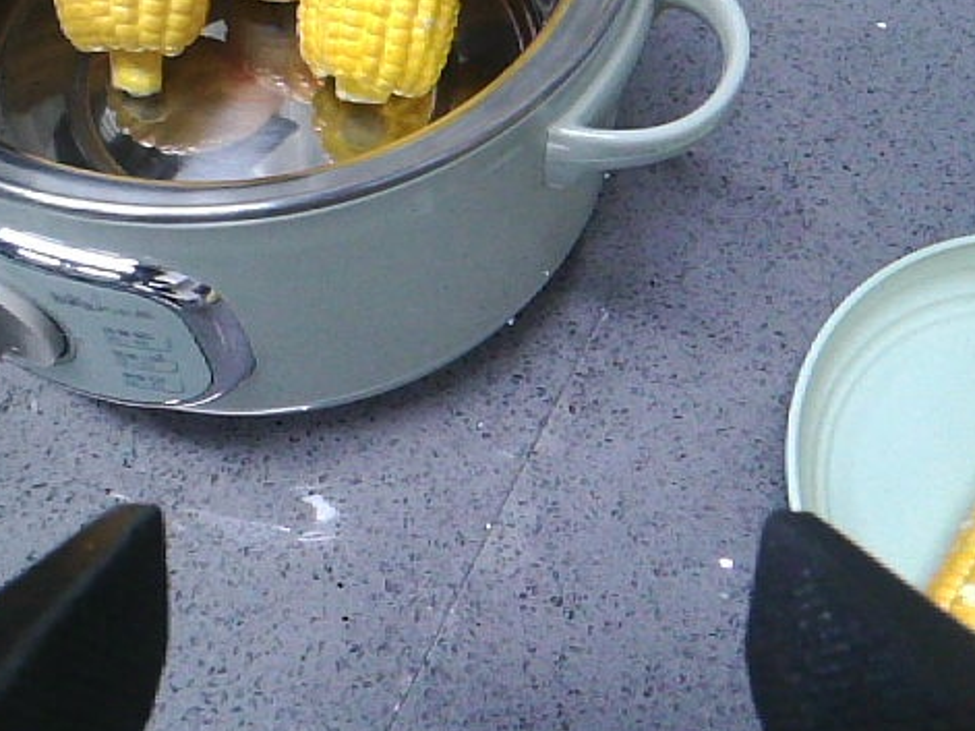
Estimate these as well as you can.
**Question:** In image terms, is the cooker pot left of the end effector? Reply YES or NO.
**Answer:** YES.

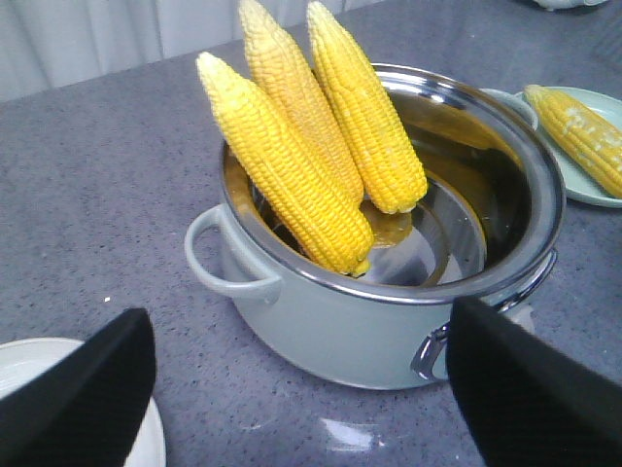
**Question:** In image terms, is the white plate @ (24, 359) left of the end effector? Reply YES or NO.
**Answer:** YES.

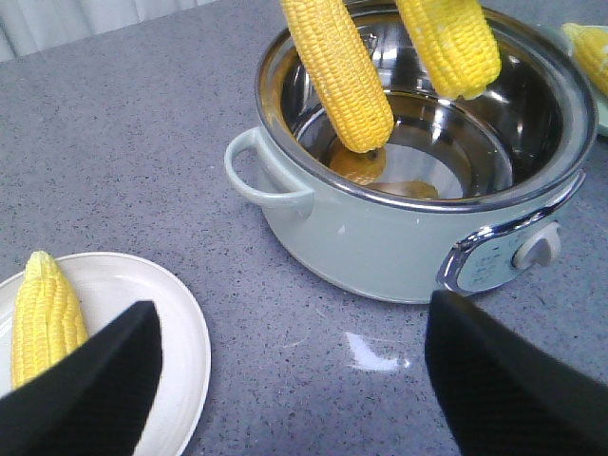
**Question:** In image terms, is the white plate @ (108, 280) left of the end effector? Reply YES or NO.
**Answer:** YES.

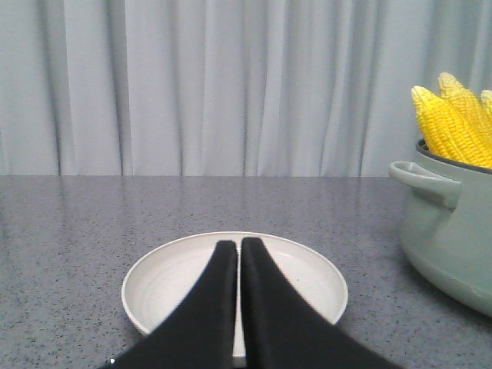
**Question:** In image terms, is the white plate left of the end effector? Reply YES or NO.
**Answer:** YES.

